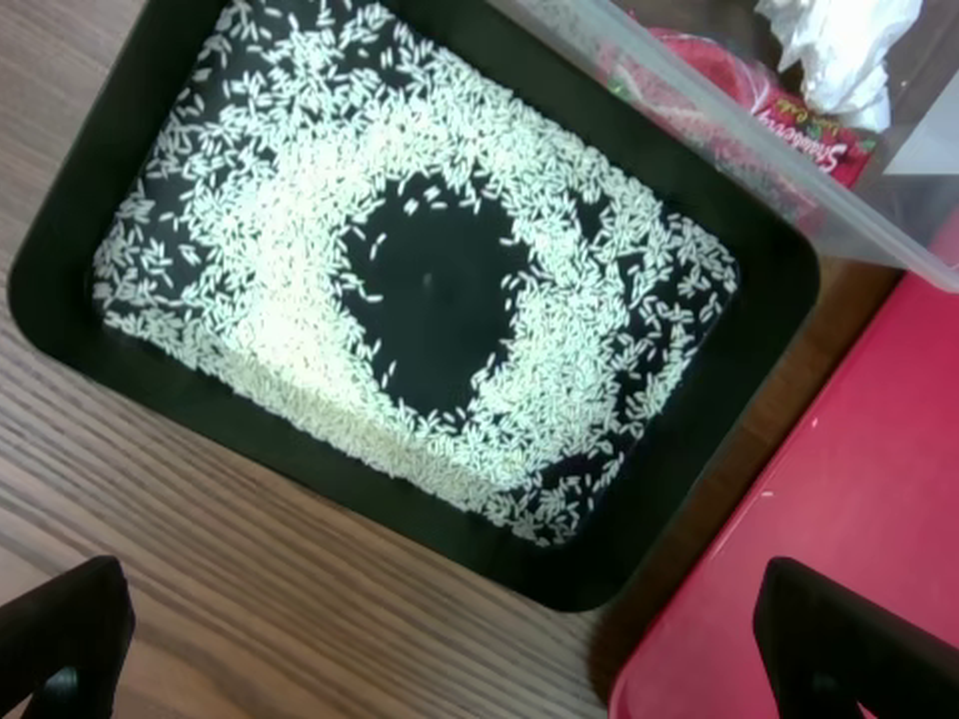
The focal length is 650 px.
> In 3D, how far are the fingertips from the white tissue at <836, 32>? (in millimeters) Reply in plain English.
The gap from the gripper tips to the white tissue at <836, 32> is around 266 mm.
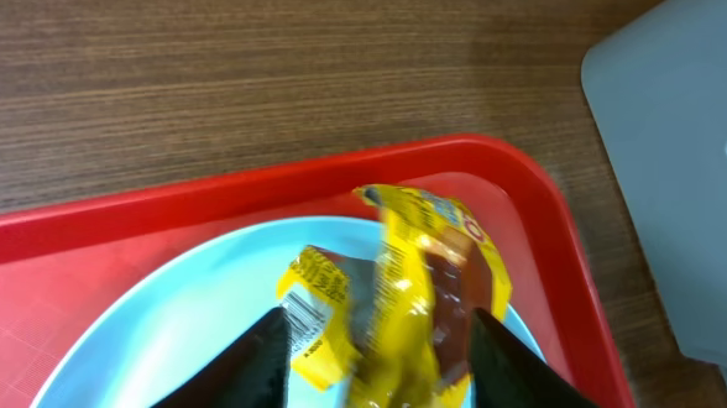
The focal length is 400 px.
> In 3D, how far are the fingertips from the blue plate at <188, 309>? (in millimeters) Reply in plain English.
The gap from the gripper tips to the blue plate at <188, 309> is around 85 mm.
